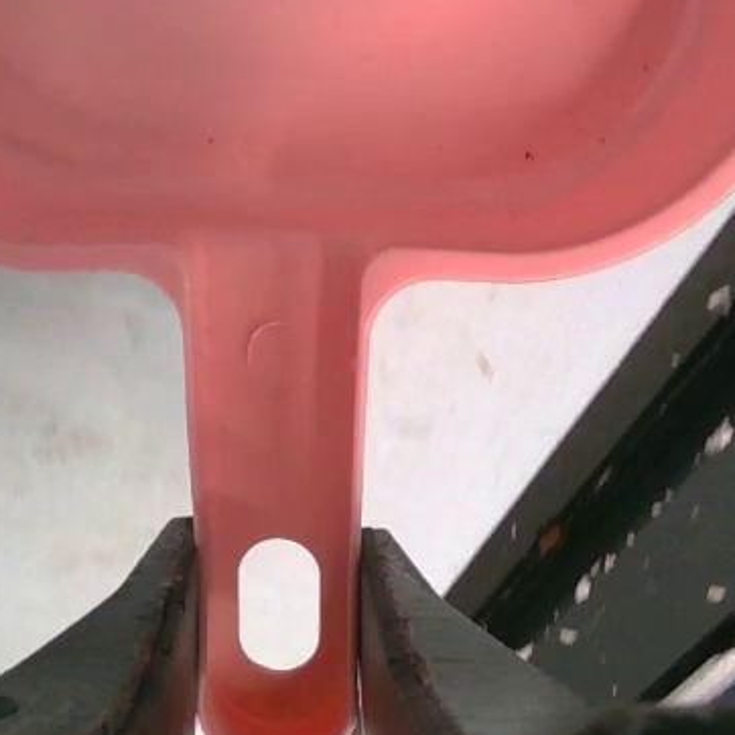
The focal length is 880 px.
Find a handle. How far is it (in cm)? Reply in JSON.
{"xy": [275, 333], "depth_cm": 12.1}
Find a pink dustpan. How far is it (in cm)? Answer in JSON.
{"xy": [293, 130], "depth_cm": 13.9}
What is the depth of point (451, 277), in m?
0.119
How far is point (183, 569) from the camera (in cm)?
12.0
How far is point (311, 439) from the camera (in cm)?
12.5
